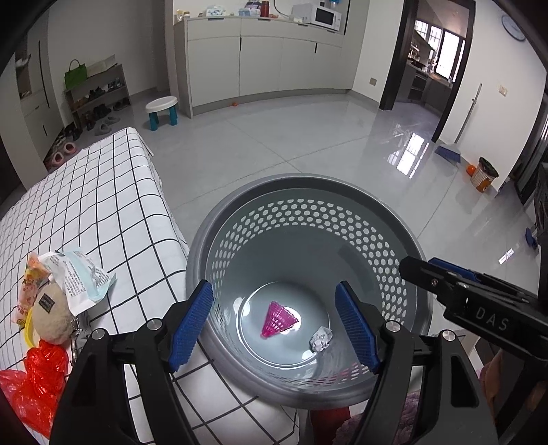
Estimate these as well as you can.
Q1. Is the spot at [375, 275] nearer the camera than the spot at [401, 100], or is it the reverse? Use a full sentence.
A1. Looking at the spot at [375, 275] and the spot at [401, 100], what sits nearer the lens is the spot at [375, 275].

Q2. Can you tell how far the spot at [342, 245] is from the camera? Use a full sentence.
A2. Measured from the camera, the spot at [342, 245] is 328 mm away.

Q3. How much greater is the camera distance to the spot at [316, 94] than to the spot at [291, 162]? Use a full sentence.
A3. Subtracting the depth of the spot at [291, 162] from that of the spot at [316, 94] gives 895 mm.

